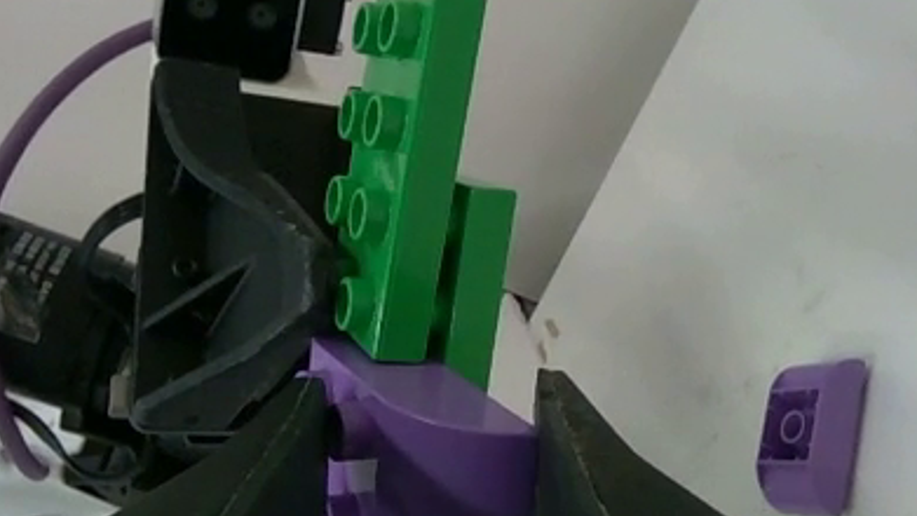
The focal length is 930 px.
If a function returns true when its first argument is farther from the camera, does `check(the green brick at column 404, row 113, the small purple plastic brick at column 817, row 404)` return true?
No.

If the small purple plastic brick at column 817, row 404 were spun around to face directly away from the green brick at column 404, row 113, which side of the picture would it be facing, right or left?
Right.

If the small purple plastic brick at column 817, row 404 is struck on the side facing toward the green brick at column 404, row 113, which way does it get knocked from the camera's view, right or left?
Right.

